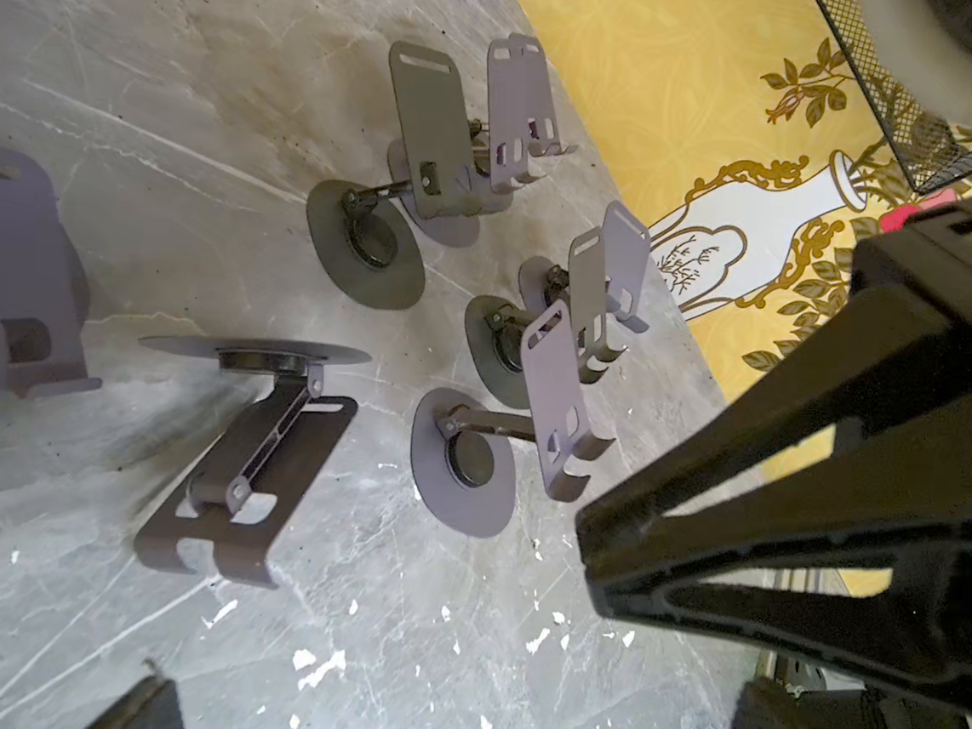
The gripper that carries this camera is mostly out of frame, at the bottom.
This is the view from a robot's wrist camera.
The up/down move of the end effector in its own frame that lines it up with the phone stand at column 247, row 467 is 2.7 cm down.
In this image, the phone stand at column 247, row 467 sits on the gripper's left.
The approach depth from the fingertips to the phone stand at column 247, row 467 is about 10.6 cm.
